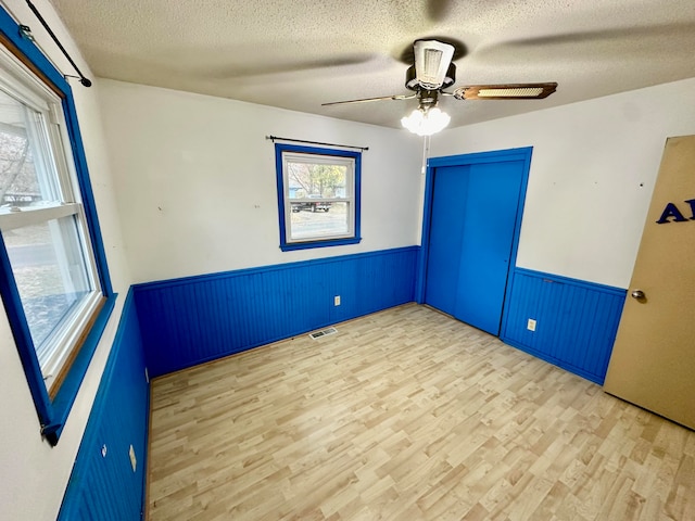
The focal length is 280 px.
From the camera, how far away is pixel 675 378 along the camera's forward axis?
80.2 inches

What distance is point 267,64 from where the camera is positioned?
178 cm

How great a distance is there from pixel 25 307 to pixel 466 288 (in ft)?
12.1

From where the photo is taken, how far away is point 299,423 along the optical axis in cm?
204

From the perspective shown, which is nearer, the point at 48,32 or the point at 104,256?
the point at 48,32

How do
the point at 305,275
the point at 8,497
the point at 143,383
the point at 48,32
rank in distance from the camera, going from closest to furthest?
the point at 8,497
the point at 48,32
the point at 143,383
the point at 305,275

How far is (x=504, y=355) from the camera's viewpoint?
9.55 feet

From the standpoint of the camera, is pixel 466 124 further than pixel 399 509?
Yes

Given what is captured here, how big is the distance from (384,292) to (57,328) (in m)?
3.30

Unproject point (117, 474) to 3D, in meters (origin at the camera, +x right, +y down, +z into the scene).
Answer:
(-0.92, 0.86, 1.13)

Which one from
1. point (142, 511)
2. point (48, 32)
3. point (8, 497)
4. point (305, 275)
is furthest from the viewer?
point (305, 275)

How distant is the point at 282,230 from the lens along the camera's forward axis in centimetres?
292

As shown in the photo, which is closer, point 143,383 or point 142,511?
point 142,511

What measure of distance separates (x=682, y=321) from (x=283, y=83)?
10.9ft

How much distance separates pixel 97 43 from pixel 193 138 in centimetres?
84

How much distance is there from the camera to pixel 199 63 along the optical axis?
1.76 metres

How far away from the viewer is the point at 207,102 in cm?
235

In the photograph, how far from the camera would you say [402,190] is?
3758 millimetres

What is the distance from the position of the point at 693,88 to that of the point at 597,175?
68 cm

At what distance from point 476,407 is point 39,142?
297 cm

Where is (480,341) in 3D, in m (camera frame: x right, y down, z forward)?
(1.51, 0.92, 3.18)

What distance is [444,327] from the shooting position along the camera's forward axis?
3.51 m

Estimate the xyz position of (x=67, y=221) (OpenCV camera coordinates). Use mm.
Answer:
(-1286, -177, 1293)
